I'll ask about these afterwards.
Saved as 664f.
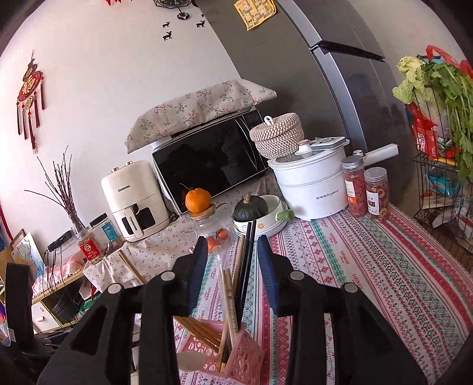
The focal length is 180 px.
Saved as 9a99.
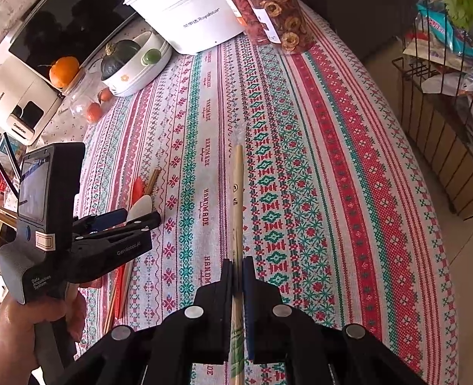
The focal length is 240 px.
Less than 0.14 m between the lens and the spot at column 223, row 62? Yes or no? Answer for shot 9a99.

No

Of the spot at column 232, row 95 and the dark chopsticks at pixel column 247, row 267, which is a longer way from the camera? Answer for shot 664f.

Of the spot at column 232, row 95 and the dark chopsticks at pixel column 247, row 267, the camera is farther from the spot at column 232, row 95.

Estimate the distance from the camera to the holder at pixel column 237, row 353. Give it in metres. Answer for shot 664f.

The camera sees the holder at pixel column 237, row 353 at a depth of 0.139 m.

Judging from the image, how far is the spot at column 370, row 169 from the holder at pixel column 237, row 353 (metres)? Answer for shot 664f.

Straight-line distance, the spot at column 370, row 169 to the holder at pixel column 237, row 353: 0.421 m.

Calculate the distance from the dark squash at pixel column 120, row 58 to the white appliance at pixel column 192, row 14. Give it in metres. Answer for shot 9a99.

distance from the dark squash at pixel column 120, row 58 to the white appliance at pixel column 192, row 14 is roughly 0.184 m

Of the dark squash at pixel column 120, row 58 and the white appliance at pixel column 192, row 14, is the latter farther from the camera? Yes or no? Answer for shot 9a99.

No

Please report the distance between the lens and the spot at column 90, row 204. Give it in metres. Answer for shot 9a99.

Looking through the camera, the spot at column 90, row 204 is about 0.362 m away.

